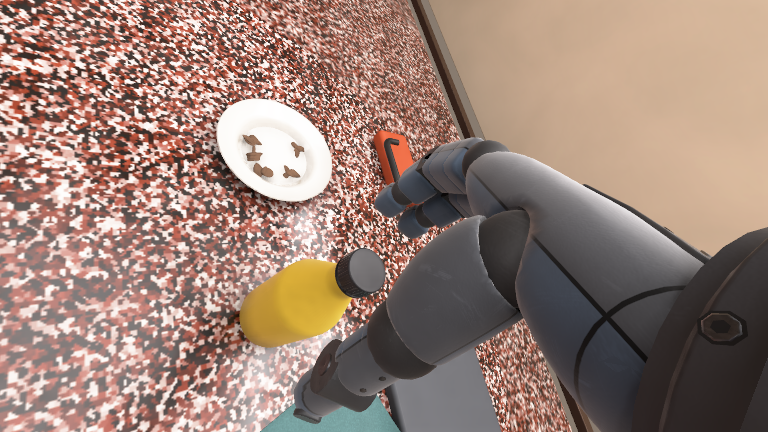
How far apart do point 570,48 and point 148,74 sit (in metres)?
0.878

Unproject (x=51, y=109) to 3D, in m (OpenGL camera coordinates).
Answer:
(-0.305, 0.098, -0.290)

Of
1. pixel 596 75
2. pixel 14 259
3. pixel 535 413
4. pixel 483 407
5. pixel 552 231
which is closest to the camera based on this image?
pixel 552 231

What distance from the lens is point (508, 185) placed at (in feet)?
0.268

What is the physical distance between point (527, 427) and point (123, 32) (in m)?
0.791

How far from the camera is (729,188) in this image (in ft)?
1.913

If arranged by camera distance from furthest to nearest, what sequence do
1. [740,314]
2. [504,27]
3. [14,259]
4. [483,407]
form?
[504,27] → [483,407] → [14,259] → [740,314]

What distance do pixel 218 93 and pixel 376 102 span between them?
0.299 meters

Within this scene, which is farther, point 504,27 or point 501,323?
point 504,27

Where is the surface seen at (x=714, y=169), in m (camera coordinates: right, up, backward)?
(0.623, 0.088, -0.597)

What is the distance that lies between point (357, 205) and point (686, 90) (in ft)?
2.279

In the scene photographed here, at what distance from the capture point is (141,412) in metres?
0.250

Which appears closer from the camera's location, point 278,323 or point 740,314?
point 740,314

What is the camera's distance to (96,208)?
0.927 ft

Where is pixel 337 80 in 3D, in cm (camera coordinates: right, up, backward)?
(-8.4, 24.5, -57.2)

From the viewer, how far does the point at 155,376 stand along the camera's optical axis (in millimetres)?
263

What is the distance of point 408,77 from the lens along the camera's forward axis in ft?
2.444

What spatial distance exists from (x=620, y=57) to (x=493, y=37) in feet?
1.156

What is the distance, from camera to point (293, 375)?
1.084 feet

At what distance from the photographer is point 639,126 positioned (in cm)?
68.1

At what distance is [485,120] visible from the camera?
95.3 centimetres

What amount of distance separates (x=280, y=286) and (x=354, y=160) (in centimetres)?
30.4

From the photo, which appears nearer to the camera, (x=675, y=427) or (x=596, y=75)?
(x=675, y=427)
